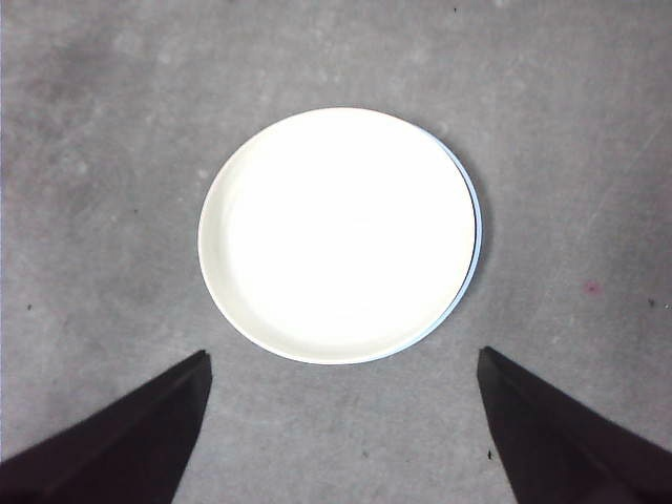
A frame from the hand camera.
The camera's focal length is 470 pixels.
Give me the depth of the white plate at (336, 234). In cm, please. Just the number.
37.5
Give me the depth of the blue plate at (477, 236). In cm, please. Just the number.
33.7
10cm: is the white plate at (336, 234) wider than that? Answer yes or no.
yes
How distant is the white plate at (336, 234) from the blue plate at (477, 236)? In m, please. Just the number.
0.108
